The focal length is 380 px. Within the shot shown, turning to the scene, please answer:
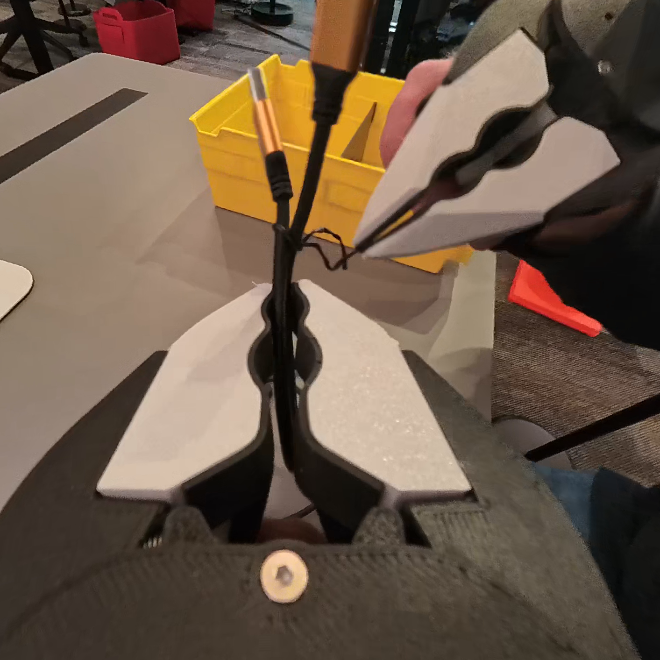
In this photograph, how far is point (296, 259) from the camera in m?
0.394

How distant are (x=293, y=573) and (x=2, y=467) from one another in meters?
0.287

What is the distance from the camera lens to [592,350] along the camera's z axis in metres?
1.359

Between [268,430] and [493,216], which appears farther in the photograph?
[493,216]

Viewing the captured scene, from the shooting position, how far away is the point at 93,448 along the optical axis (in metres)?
0.066

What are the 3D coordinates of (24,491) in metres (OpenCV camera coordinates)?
(-0.051, 0.027, 0.058)

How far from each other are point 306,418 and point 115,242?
383mm

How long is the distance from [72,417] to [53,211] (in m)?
0.262

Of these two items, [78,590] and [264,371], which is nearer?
[78,590]

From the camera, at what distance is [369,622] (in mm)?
47

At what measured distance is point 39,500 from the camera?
0.188 ft

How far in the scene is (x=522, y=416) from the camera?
3.682 ft

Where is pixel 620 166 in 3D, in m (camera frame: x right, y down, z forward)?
(0.104, -0.060, 0.150)

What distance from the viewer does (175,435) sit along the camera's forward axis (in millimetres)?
70

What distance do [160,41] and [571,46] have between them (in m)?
2.928

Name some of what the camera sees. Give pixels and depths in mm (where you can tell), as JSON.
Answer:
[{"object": "grey table", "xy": [81, 231], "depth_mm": 369}, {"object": "yellow divided bin", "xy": [240, 171], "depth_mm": 372}, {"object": "thin black twist tie", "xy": [328, 255]}]

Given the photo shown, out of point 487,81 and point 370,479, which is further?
point 487,81

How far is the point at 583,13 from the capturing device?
0.149 m
